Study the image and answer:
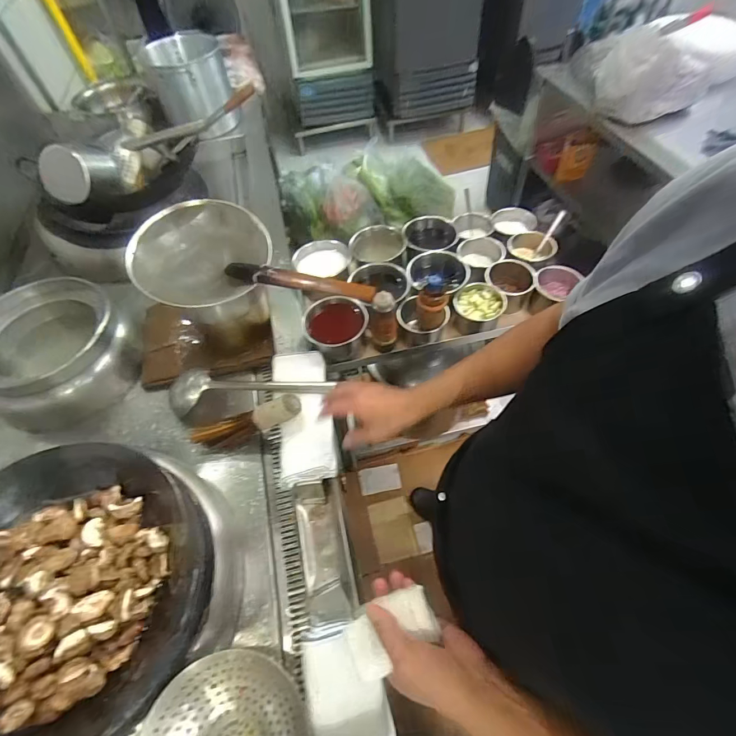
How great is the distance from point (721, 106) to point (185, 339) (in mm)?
2072

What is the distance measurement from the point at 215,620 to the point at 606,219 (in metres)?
2.33

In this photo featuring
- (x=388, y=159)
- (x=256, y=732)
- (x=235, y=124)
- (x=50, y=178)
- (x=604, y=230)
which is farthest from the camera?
(x=388, y=159)

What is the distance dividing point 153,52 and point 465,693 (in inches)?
80.52

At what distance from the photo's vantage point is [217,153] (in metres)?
1.61

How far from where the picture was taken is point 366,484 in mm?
1608

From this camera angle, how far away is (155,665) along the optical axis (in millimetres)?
582

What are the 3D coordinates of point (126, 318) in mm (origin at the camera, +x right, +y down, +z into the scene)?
(-644, -132, 1056)

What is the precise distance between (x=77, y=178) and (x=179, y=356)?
0.62 meters

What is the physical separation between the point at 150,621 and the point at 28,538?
0.26 meters

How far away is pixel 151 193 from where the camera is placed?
122.5cm

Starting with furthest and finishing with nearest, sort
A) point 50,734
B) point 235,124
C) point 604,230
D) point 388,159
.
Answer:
point 388,159 > point 604,230 > point 235,124 > point 50,734

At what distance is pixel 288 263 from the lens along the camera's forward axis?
1153mm

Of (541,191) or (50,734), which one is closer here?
(50,734)

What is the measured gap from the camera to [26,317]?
979 millimetres

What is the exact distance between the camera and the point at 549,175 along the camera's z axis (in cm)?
202.6

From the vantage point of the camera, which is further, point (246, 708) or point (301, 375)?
point (301, 375)

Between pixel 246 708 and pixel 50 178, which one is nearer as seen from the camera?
pixel 246 708

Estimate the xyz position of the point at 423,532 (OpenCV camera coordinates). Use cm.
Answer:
(21.3, 63.2, 151.5)

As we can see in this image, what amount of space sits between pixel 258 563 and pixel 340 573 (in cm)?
20.3

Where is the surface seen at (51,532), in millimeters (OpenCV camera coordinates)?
(-526, 273, 658)

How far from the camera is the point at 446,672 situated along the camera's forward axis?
0.41m

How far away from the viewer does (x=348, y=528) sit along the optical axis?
1.51 metres
